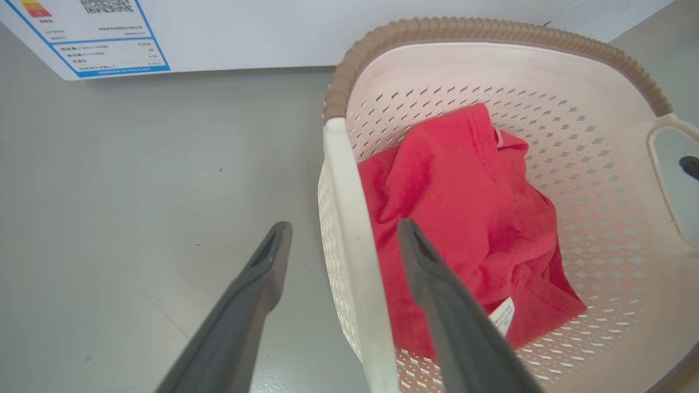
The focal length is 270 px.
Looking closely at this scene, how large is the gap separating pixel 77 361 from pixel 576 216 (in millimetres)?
410

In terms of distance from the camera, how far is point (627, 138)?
19.0 centimetres

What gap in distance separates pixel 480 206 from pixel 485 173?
0.03m

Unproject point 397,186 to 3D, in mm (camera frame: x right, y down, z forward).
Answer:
(36, -3, 193)

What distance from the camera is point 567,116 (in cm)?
20.8

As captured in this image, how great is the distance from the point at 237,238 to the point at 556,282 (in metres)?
0.28

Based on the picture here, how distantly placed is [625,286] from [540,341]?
7.9cm

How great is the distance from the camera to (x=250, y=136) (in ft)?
0.71

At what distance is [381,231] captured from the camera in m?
0.18

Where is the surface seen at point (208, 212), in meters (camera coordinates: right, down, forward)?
(-0.112, 0.018, 0.214)

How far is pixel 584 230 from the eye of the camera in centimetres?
22.9

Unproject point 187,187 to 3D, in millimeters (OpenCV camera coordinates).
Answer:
(-129, -2, 213)

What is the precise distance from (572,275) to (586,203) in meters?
0.07

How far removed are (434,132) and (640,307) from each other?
0.652 feet

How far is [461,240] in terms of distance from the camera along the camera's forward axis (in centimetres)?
18.0

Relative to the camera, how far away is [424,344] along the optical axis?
18.0 cm

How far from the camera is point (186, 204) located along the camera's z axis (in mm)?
212

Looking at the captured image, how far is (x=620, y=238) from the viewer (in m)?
0.20
